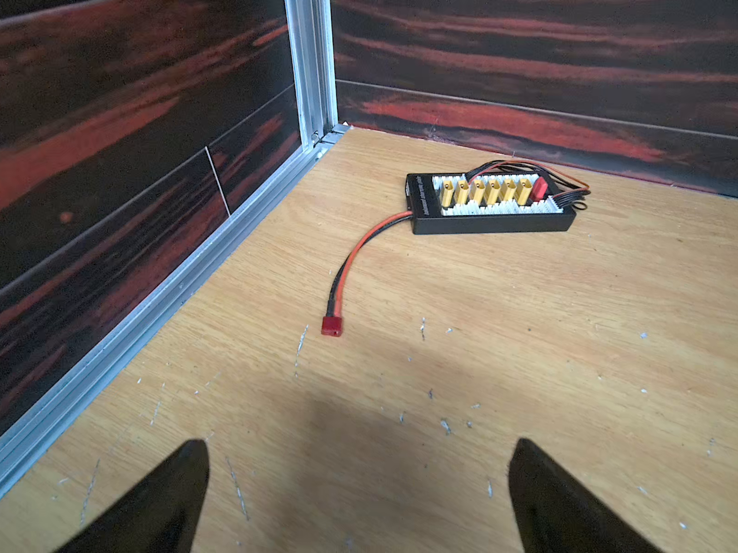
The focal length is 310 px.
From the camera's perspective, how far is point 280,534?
145 mm

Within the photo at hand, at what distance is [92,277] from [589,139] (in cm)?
50.2

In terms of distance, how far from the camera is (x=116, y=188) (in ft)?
0.78

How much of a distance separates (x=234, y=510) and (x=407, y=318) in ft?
0.48

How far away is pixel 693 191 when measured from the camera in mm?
329

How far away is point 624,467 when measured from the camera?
167 millimetres

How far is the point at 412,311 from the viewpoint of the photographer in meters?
0.23

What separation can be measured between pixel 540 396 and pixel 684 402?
8.3cm

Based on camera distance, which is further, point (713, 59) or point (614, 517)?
point (713, 59)

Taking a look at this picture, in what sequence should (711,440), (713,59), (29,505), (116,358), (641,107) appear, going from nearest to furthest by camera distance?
(29,505)
(711,440)
(116,358)
(713,59)
(641,107)

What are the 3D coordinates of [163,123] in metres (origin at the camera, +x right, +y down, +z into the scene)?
(-0.177, -0.123, 0.261)

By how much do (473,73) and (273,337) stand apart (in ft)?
1.14

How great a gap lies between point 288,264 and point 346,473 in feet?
0.51

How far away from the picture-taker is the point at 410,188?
29.7 centimetres

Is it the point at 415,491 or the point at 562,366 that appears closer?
the point at 415,491

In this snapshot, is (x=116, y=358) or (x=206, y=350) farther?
(x=116, y=358)

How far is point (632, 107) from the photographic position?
328 mm

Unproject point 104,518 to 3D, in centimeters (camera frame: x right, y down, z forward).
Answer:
(-5.2, 4.4, 5.8)

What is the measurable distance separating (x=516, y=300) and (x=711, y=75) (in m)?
0.27

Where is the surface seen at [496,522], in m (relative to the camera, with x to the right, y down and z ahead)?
(0.061, 0.111, 0.151)

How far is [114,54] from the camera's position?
8.45 inches

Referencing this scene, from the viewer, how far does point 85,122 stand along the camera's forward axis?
0.21 metres

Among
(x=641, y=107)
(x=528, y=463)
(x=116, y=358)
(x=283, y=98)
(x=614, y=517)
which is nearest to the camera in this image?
(x=614, y=517)
